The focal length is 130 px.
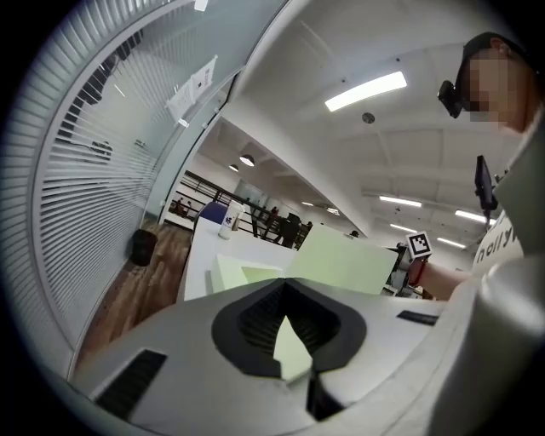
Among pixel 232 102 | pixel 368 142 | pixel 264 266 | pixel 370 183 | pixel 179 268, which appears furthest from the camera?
pixel 370 183

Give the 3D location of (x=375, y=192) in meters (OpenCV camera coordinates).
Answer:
(3.258, -0.765, 3.685)

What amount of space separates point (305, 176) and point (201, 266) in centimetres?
291.1

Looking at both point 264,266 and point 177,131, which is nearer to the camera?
point 264,266

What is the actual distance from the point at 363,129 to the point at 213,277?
3188mm

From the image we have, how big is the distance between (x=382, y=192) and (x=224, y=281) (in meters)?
4.86

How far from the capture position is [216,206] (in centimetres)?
126.2

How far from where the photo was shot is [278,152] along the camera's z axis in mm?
2474

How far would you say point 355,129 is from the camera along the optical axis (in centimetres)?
213.7

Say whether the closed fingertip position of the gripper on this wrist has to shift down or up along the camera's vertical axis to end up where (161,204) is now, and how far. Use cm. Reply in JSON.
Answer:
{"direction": "up", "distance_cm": 21.8}

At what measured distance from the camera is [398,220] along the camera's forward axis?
3896 mm

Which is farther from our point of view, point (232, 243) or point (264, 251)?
point (264, 251)

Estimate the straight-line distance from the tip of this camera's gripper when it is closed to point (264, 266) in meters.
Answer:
0.29

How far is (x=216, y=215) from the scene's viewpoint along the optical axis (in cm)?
123.5

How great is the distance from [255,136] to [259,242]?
2126 millimetres

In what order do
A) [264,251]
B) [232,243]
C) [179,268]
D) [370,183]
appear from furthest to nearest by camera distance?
[370,183], [179,268], [264,251], [232,243]

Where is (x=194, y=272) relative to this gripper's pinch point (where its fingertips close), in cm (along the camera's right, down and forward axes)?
(-22.9, 9.7, 18.2)

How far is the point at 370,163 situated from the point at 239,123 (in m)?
3.20

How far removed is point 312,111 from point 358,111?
0.90 meters

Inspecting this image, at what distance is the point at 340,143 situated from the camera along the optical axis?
271.8cm

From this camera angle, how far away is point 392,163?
7.517 ft

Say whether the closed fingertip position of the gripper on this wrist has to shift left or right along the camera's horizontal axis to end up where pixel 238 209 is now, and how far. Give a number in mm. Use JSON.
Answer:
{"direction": "left", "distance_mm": 202}

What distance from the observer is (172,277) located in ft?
3.17

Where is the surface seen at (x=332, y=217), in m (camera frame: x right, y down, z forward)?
(2.164, 0.076, 4.862)

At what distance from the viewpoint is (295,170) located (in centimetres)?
275.1

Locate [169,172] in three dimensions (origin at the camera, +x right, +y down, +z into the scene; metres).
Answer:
(-1.383, -0.551, 1.307)

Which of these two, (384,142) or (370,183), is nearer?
(384,142)
